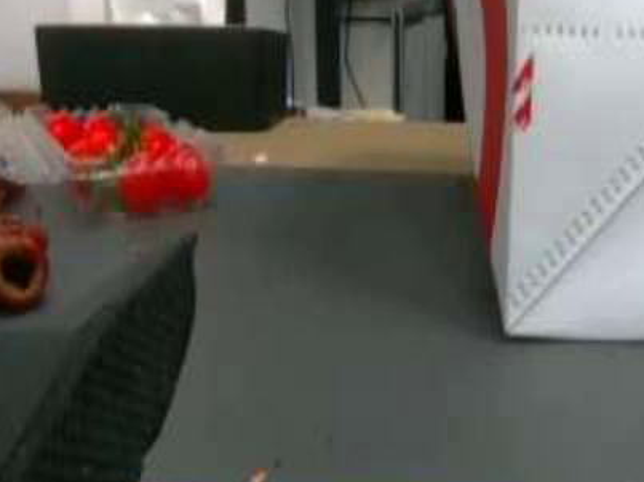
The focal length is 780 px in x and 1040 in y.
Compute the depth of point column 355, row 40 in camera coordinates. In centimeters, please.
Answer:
About 194.5 centimeters
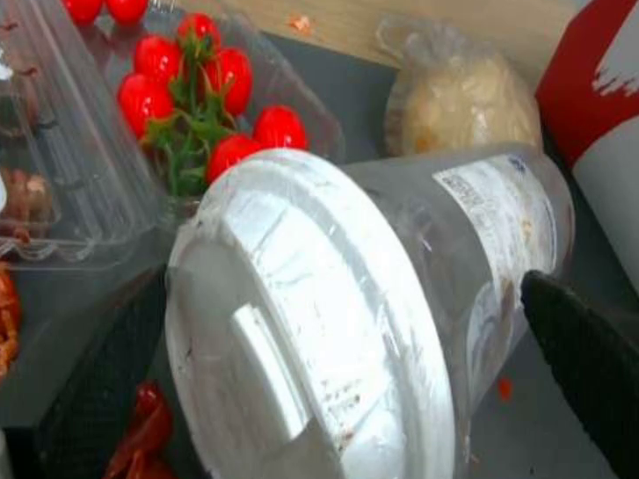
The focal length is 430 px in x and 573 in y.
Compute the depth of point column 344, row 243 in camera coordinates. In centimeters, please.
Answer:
About 9.0 centimeters
